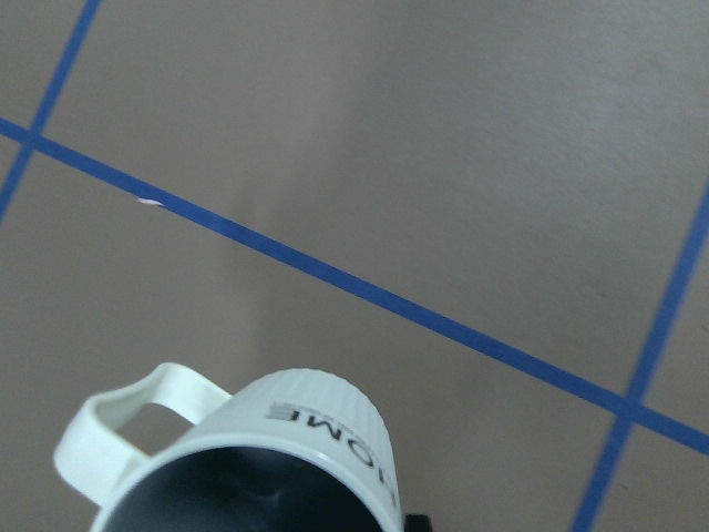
Is the separation between point 685,236 and the camera under 20 cm? Format: JSON
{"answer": false}
What's the distance from my viewpoint to point 379,202 in centimeters? Format: JSON
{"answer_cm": 30.3}
Which is the more faraway one, point 256,397 or point 573,395? Format: JSON
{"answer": "point 573,395"}
what's the real distance point 573,395 to point 256,397
(Unit: centimeters) Format: JSON
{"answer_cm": 20.9}
